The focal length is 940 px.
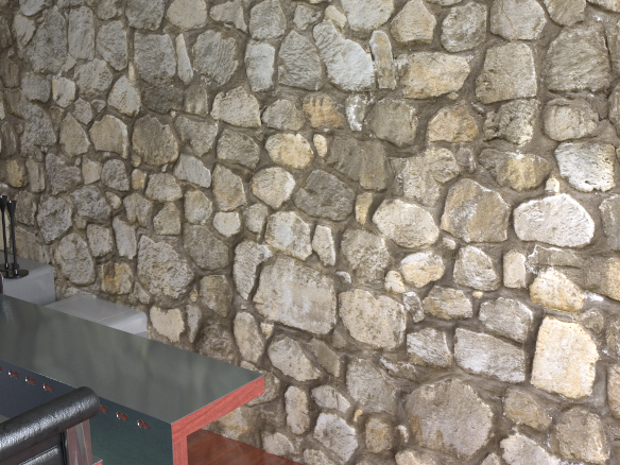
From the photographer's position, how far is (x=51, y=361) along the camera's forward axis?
2133 mm

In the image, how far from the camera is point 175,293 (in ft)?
11.1

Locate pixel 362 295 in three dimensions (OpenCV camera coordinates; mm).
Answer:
(157, 185, 2847)

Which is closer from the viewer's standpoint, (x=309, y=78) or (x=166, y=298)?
(x=309, y=78)

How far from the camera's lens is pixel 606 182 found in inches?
90.4

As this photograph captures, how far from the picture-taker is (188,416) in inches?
73.4

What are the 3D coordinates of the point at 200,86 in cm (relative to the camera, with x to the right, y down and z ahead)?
(-36, -48, 309)

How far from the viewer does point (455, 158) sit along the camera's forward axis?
2546 millimetres

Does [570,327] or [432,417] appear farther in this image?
[432,417]

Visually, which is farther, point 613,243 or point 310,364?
point 310,364

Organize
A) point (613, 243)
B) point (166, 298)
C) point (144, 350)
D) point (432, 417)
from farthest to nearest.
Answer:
point (166, 298), point (432, 417), point (613, 243), point (144, 350)

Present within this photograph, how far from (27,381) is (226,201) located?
3.78 ft

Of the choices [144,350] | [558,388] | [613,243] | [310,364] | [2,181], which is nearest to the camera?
[144,350]

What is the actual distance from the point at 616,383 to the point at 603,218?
0.42 metres

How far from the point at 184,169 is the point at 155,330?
645 millimetres

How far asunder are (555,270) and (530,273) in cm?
8

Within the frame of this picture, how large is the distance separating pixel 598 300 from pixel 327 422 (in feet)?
3.37

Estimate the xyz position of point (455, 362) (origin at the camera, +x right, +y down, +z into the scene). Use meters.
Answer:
(0.41, 0.36, 2.71)

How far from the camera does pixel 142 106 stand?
328cm

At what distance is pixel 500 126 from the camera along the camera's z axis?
8.02ft

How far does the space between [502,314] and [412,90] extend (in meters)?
0.65

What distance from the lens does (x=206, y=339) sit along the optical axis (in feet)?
10.9

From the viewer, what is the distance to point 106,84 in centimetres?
338
